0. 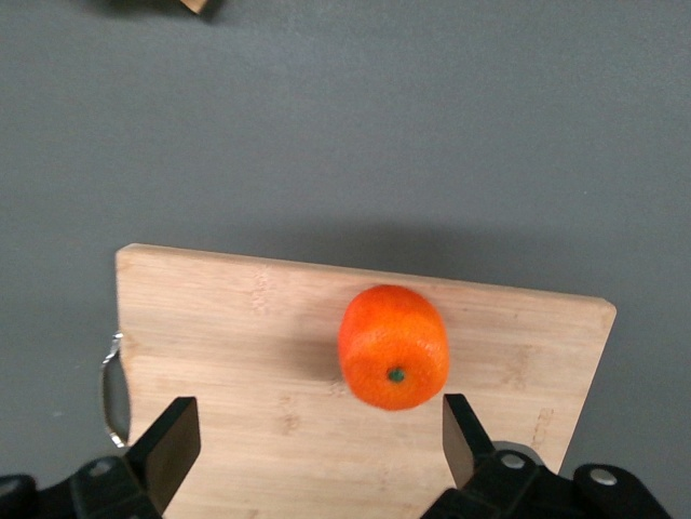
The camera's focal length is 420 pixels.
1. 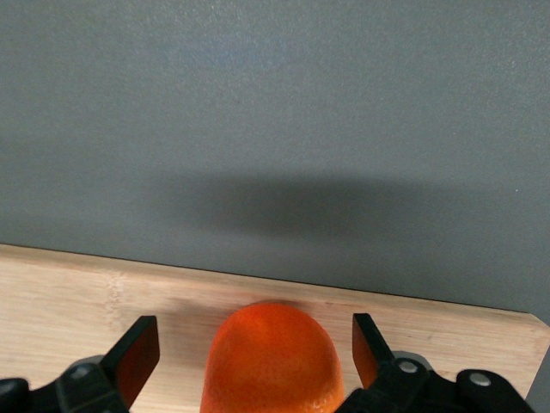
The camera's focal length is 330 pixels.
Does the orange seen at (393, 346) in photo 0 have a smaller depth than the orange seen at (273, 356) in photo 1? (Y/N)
N
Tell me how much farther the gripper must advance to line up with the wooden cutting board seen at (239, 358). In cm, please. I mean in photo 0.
12.2
